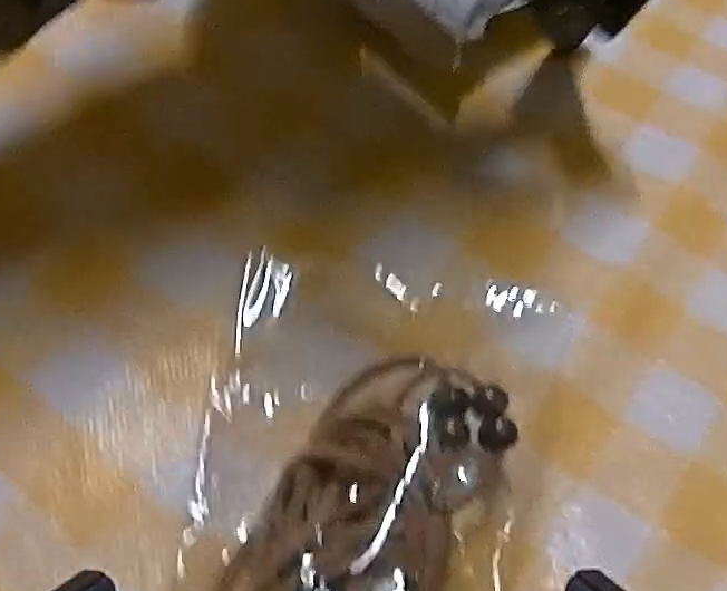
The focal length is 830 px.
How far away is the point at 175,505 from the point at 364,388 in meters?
0.049

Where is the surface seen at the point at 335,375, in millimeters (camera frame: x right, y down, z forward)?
(-7, 18, 190)

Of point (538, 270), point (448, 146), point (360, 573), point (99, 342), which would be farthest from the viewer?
point (448, 146)

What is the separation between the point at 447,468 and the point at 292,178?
0.299 feet

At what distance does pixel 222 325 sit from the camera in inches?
7.67

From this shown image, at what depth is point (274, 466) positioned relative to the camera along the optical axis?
176mm

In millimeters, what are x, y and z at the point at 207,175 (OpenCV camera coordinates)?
(-42, -33, 220)

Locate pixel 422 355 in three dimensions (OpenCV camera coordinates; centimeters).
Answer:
(1.4, 1.4, 19.4)

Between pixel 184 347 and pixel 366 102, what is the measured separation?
0.312ft

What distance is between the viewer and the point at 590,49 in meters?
0.265

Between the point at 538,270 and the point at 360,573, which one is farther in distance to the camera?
the point at 538,270

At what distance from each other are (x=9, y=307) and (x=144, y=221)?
0.041 m

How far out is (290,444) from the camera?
179 mm

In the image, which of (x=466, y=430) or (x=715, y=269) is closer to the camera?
(x=466, y=430)

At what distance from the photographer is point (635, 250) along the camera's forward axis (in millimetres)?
216

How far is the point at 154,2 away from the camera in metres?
0.259

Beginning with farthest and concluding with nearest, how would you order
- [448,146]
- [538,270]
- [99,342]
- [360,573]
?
[448,146]
[538,270]
[99,342]
[360,573]

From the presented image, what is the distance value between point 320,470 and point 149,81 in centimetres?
13.2

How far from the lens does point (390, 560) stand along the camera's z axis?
0.535ft

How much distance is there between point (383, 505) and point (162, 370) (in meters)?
0.059

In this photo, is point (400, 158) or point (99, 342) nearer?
point (99, 342)

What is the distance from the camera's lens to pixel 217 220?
21.2 centimetres

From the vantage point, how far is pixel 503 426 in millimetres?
181
